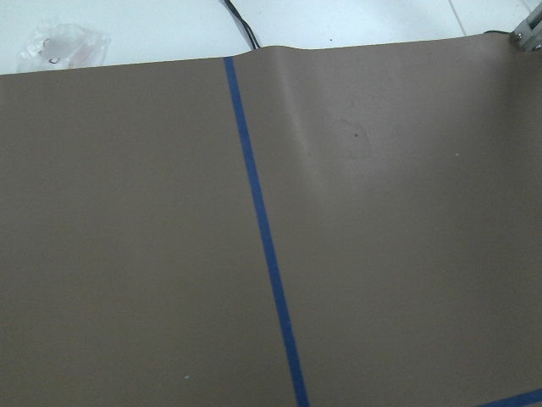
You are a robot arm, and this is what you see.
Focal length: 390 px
<question>What depth does the camera see the spot at pixel x=449, y=351 at?</question>
<answer>36.3 cm</answer>
<question>Find the depth of the spot at pixel x=110, y=89.</question>
<answer>41.0 cm</answer>
<question>Find out if the spot at pixel x=53, y=59 is farther than 30 cm from the camera</question>
<answer>yes</answer>
<question>So how far away from us is the spot at pixel x=218, y=99 in this picture?</question>
<answer>42.0 cm</answer>
